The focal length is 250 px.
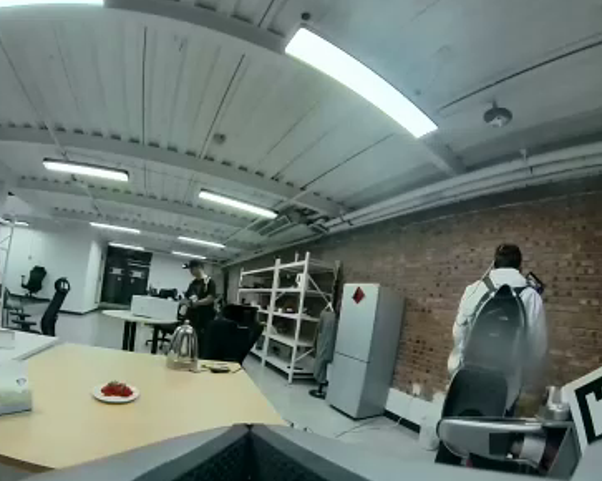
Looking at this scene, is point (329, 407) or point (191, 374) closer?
point (191, 374)

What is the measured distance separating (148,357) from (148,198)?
404.0 cm

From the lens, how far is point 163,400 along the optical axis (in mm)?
593

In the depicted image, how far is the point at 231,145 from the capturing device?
283.2 centimetres

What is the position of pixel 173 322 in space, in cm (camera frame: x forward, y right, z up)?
(253.9, -148.1, -92.2)

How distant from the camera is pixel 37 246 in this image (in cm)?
357.4

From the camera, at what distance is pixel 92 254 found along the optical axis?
4.23m

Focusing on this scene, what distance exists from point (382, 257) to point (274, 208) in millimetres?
2000

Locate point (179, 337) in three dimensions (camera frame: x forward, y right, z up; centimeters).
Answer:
(98.5, -54.8, -43.1)

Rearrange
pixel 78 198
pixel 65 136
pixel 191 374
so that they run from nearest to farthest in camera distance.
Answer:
pixel 191 374
pixel 65 136
pixel 78 198

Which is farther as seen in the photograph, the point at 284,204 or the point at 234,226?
the point at 234,226

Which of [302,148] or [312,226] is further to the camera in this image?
[312,226]

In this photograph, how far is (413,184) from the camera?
3.29 metres

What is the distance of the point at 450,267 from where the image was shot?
263.2 centimetres

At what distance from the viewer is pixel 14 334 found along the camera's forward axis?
69.0 centimetres

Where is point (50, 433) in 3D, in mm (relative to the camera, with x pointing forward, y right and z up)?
(252, -522, -385)

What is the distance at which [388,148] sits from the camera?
8.875ft

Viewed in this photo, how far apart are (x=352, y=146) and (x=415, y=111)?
3.604 feet

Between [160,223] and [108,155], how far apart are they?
2344 mm

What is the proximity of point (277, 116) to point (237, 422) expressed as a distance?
250.4 cm

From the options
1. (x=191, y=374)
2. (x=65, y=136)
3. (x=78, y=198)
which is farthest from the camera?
(x=78, y=198)

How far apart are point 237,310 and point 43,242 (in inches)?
209.15

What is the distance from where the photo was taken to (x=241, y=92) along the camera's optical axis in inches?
82.12
